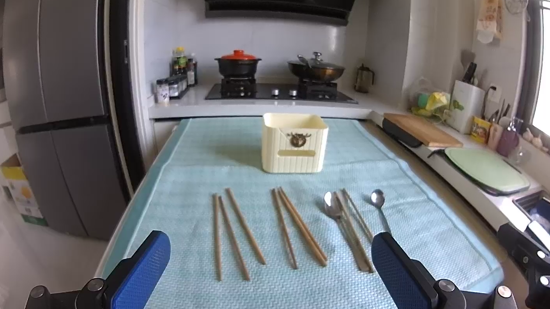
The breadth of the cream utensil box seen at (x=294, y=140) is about sixteen centimetres.
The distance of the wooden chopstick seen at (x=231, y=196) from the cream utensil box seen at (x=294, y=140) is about twenty centimetres.
